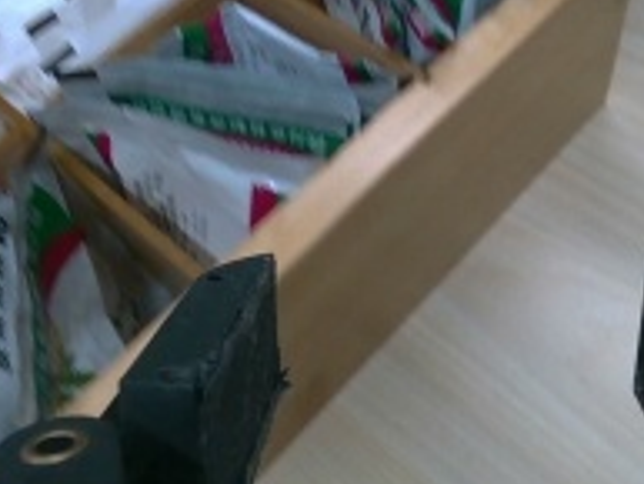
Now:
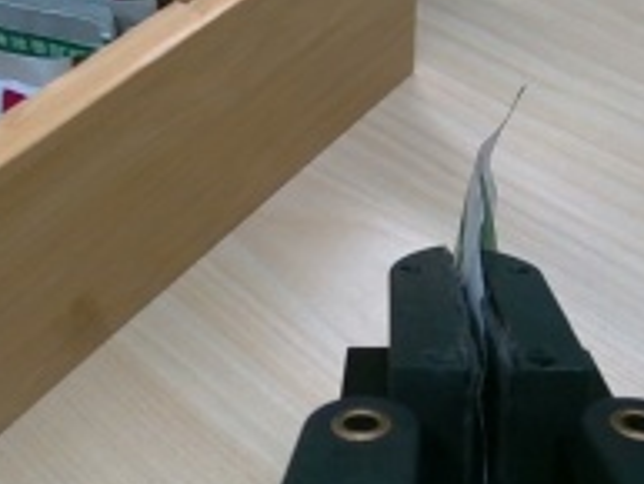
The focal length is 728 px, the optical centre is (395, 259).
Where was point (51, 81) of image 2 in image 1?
[307, 179]
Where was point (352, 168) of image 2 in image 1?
[552, 214]
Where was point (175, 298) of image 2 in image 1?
[389, 359]
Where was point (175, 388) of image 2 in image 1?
[401, 455]
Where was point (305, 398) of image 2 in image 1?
[534, 469]
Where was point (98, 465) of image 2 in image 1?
out of view
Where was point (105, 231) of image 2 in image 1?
[342, 313]
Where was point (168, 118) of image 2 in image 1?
[407, 201]
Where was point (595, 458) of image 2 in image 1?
on the gripper
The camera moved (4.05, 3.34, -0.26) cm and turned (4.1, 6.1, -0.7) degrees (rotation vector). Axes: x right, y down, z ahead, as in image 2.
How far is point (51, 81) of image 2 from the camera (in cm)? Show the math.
Same point in image 1: (307, 179)
Lens distortion: small
With the camera's turn undone = (307, 179) rotated by (-4.1, -6.1, 0.7) degrees = (228, 229)
Disparity in x = 228 - 51 = 177 px
Pixels from centre = 228 - 395 = -167 px
Depth = (focal length * move right - pixels from centre * move ahead) / disparity = (728 * 4.05 - (-167) * (-0.26)) / 177 = (2948.4 - 43.42) / 177 = 2904.98 / 177 = 16.4 cm
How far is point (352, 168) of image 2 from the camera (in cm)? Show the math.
Same point in image 1: (552, 214)
Lens distortion: small
With the camera's turn undone = (552, 214) rotated by (-4.1, -6.1, 0.7) degrees = (472, 268)
Disparity in x = 472 - 352 = 120 px
Pixels from centre = 472 - 395 = 77 px
Depth = (focal length * move right - pixels from centre * move ahead) / disparity = (728 * 4.05 - 77 * (-0.26)) / 120 = (2948.4 - (-20.02)) / 120 = 2968.42 / 120 = 24.7 cm
